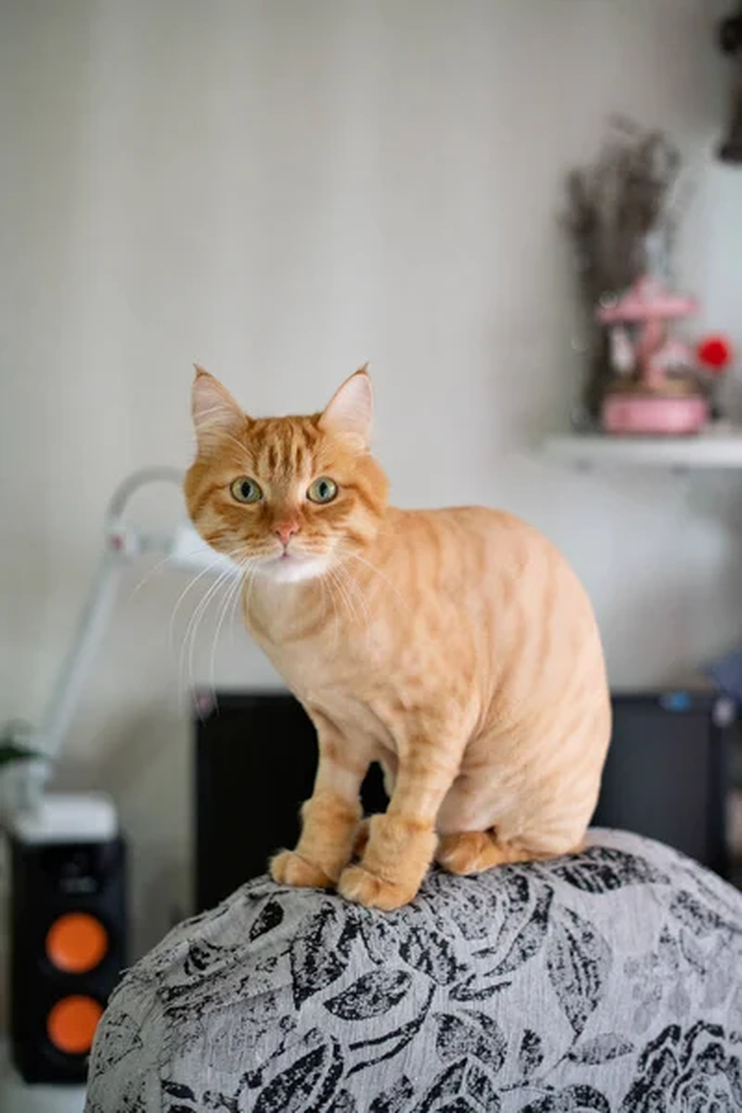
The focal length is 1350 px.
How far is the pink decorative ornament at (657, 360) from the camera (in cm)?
251.2
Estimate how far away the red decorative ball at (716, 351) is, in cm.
256.2
